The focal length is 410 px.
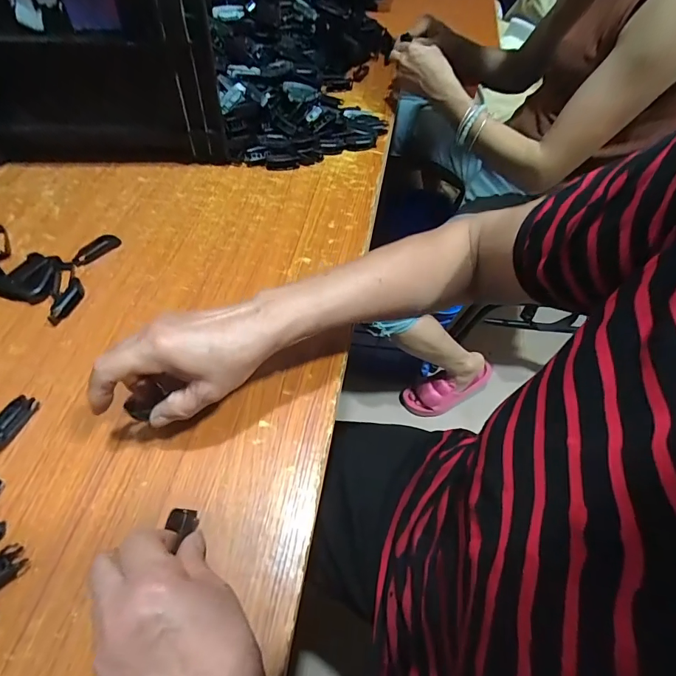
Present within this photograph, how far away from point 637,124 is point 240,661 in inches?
30.82

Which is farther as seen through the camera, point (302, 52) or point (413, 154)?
point (413, 154)

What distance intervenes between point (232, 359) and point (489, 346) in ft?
3.260

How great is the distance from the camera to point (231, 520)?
1.086ft

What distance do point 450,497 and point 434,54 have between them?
0.642m

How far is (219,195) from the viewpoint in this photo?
1.821 feet

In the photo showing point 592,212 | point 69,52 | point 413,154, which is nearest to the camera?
point 592,212

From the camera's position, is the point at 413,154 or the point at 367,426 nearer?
the point at 367,426

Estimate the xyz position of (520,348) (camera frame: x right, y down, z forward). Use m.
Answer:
(0.513, 0.030, 1.153)

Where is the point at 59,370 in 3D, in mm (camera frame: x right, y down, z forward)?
(-269, 31, 396)

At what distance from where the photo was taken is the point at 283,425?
38.1 centimetres

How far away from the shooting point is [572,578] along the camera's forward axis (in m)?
0.204

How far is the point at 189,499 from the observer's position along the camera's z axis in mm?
338

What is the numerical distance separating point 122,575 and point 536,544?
0.777ft

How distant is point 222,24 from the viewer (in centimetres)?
59.9

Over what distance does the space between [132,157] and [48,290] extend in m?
0.243

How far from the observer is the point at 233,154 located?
0.582 m

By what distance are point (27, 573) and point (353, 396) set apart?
2.613 feet

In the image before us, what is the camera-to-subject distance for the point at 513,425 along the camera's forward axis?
274 mm

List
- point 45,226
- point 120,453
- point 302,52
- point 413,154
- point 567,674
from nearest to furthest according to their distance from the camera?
point 567,674 < point 120,453 < point 45,226 < point 302,52 < point 413,154

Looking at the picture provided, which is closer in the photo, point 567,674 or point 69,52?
point 567,674

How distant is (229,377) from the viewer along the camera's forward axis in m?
0.311

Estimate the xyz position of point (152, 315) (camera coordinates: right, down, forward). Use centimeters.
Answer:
(-19.8, -2.4, 43.8)
